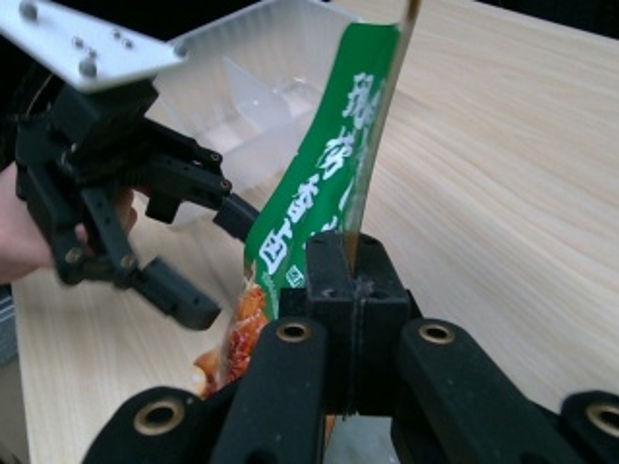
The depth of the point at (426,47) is 48.4 cm.
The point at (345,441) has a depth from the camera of 22.2 cm.
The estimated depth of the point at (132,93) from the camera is 20.4 cm.
